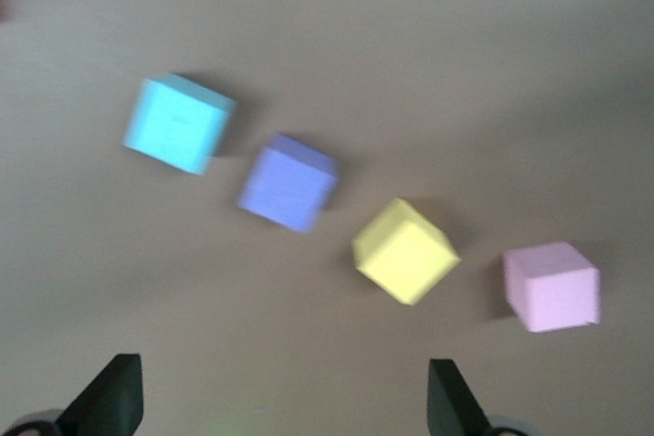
### so is the purple block at (551, 280) left of the tool tip or what
Nope

### fingertips to the light blue block at (180, 118), forward component along the approach axis only? Report lengths in centimetres.
23.5

### In order to align with the light blue block at (180, 118), should the arm translate left or right?
left

